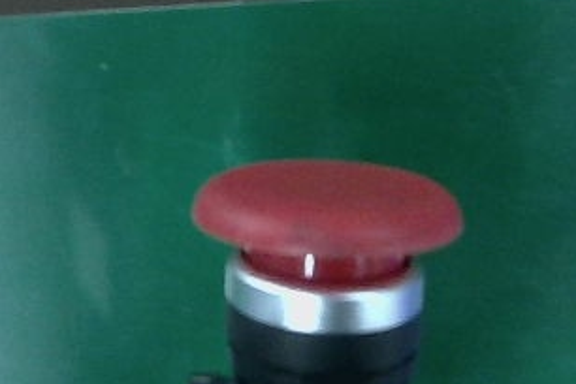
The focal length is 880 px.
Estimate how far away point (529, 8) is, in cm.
18.1
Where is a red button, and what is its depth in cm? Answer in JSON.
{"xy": [311, 221], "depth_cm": 13.5}
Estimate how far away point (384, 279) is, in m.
0.137
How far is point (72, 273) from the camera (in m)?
0.190
